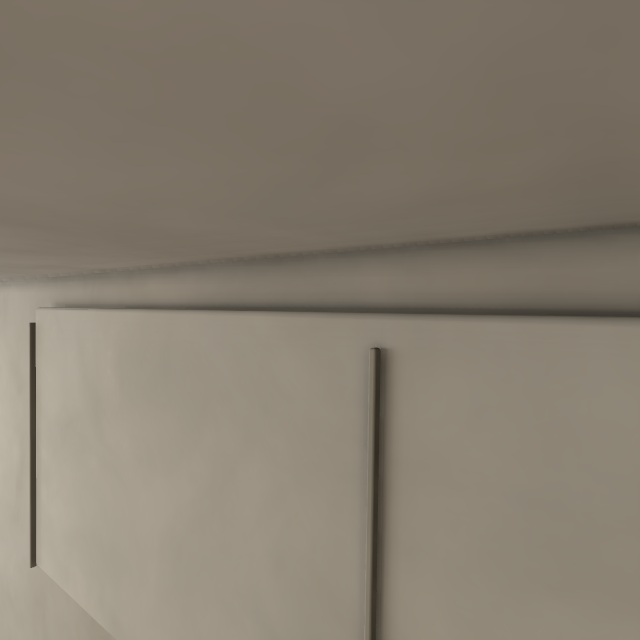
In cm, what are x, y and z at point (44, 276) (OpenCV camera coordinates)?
(-89.9, -14.2, 134.5)

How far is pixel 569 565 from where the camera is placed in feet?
1.491

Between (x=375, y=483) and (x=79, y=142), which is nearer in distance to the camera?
(x=79, y=142)

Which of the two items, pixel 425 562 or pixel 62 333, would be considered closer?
pixel 425 562

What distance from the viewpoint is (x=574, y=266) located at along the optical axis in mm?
491

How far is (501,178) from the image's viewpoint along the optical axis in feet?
0.983

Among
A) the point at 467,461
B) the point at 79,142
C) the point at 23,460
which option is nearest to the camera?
the point at 79,142

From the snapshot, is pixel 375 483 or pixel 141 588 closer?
pixel 375 483

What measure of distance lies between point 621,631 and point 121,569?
1.047 meters

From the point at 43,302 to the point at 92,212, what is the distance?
47.99 inches

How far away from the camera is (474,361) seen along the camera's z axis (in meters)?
0.513

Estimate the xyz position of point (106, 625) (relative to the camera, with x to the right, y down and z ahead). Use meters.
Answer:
(-0.556, 0.796, 1.074)

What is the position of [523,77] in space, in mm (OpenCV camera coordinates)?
(84, -100, 171)

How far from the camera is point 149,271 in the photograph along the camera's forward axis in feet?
3.369

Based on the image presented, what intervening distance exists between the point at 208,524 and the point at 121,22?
86.5 centimetres

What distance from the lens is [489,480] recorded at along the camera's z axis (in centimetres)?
50.4

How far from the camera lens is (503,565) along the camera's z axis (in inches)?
19.49

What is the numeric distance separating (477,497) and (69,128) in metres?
0.547

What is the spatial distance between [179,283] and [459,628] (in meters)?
0.816

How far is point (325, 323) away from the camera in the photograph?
2.123ft

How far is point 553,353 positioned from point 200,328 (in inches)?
24.57

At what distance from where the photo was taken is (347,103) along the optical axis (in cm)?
19.4

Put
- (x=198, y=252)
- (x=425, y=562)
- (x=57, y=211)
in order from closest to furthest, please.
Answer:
1. (x=57, y=211)
2. (x=425, y=562)
3. (x=198, y=252)
